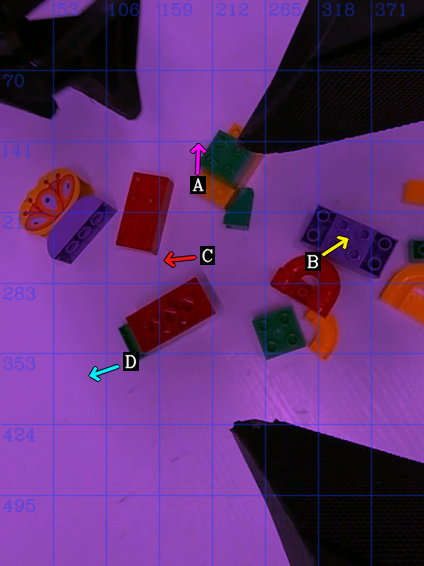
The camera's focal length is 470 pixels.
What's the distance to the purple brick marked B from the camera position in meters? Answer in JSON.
{"value_m": 0.346}
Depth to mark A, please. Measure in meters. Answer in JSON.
{"value_m": 0.396}
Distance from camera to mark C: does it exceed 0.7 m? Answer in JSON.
{"value": false}
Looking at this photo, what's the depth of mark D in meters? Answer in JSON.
{"value_m": 0.390}
